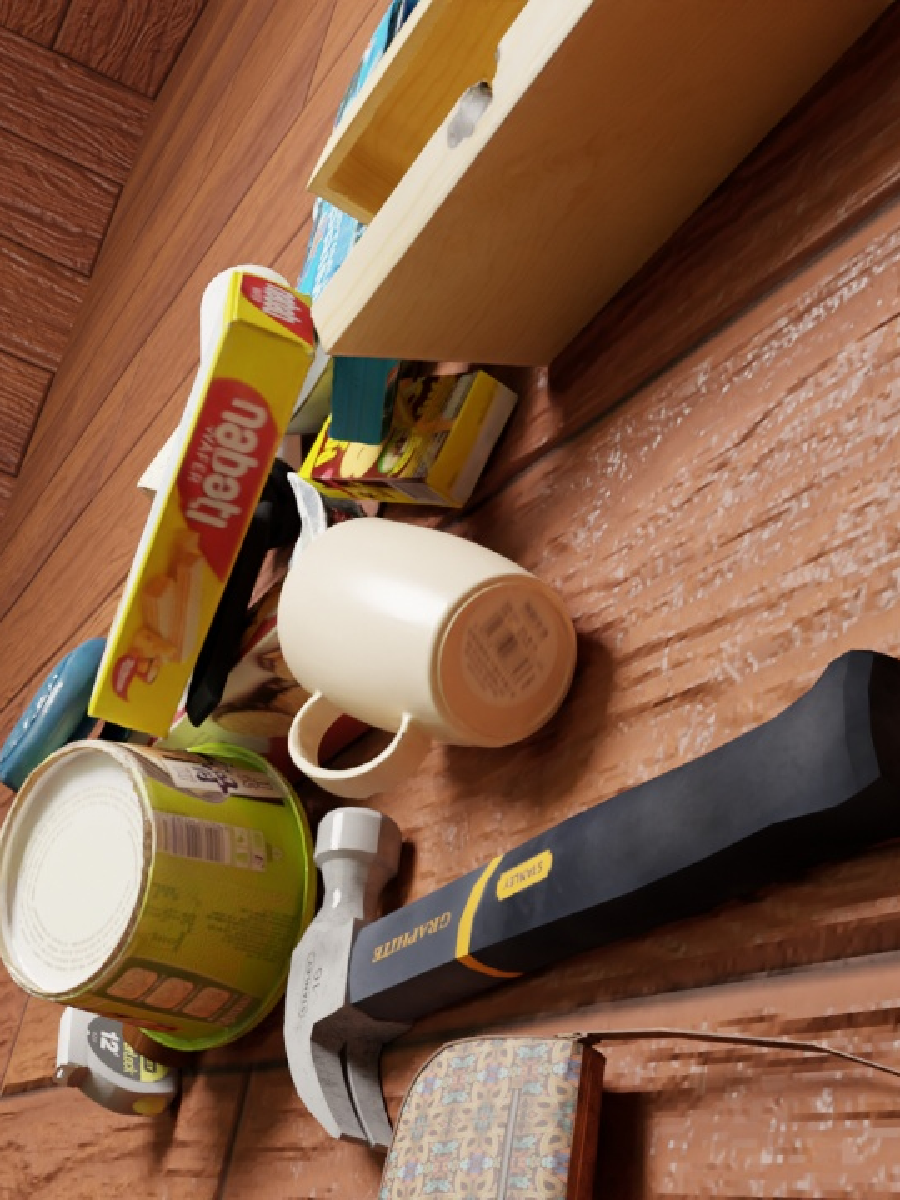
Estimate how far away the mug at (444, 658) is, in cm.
58.1
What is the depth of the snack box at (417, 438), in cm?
77.0
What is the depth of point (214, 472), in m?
0.684
